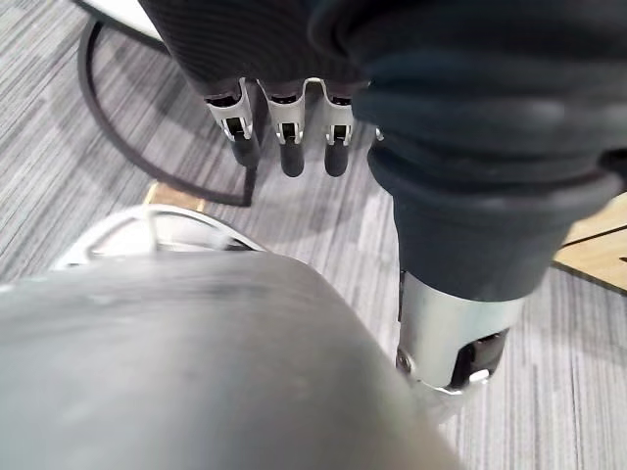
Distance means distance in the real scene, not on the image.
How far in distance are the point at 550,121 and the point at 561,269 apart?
2.541 feet

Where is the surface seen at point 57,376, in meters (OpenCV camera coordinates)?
(-0.088, 0.044, 0.098)

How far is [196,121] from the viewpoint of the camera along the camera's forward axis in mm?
553

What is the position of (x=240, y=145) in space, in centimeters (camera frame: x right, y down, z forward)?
(-4.5, -5.4, 16.2)

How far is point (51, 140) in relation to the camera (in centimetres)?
48.2

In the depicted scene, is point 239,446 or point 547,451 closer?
point 239,446

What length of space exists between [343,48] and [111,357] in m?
0.124

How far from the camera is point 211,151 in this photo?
1.776 feet

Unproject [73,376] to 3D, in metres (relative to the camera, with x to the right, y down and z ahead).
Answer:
(-0.083, 0.044, 0.098)

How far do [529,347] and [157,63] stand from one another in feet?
2.959

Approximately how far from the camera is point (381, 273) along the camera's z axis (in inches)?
21.45

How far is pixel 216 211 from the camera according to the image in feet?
1.668

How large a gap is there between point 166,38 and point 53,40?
72.1 cm

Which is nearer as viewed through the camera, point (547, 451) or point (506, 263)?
point (506, 263)

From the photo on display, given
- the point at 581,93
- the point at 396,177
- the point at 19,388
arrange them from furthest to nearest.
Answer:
1. the point at 19,388
2. the point at 396,177
3. the point at 581,93

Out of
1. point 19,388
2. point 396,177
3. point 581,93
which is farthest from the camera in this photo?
point 19,388

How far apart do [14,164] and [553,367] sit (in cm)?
99.8

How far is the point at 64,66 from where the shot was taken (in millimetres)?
527

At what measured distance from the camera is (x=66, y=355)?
4.20 inches

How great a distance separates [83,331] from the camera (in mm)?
120

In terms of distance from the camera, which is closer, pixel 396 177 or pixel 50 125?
pixel 396 177

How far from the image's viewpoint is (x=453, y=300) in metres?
0.070

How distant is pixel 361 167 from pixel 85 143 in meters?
0.491
